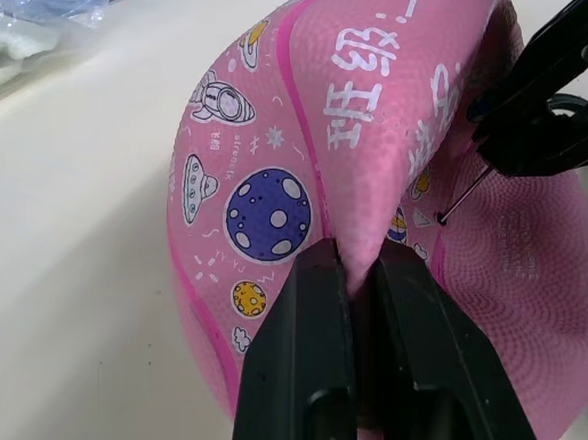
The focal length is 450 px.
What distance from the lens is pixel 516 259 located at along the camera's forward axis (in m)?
0.14

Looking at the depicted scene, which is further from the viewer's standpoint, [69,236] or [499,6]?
[69,236]

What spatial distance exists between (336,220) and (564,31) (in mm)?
98

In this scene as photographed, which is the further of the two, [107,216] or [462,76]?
[107,216]

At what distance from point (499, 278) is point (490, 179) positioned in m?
0.04

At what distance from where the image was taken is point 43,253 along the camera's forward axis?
0.26 m

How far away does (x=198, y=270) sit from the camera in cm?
13.1

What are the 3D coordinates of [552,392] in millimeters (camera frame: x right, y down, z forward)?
(66, 44, 112)

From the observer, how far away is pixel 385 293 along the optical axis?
0.227 feet

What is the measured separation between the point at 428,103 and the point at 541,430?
85mm

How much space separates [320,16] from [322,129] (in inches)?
1.14

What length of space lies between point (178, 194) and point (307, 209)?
5.1cm

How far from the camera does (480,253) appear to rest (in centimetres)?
15.0

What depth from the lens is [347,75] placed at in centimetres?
8.6

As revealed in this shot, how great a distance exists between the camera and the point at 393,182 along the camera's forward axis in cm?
8.0

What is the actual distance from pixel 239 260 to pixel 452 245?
75 millimetres

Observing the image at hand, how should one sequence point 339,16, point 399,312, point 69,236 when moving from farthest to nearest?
1. point 69,236
2. point 339,16
3. point 399,312

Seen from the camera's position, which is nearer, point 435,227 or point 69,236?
point 435,227

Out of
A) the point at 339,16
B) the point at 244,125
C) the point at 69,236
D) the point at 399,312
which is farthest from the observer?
the point at 69,236

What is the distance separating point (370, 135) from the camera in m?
0.08

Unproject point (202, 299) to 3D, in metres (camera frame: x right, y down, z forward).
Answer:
(-0.026, 0.022, 0.129)

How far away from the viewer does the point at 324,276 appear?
0.236ft

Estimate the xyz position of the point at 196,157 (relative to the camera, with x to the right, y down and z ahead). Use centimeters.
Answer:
(-2.9, -1.9, 13.6)
